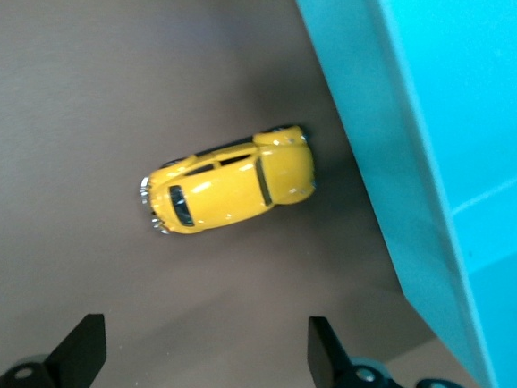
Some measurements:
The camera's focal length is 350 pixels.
Along the approach vector, what's the offset from the TCP to the yellow beetle car? Give it in cm. Answer: I'd say 4 cm.
Say whether I should move up or down, in my camera's view, to point at the yellow beetle car. Answer: Up.
For alignment with the yellow beetle car, what lateral step should the arm take? Give it in cm. Answer: I'd say 1 cm to the right.
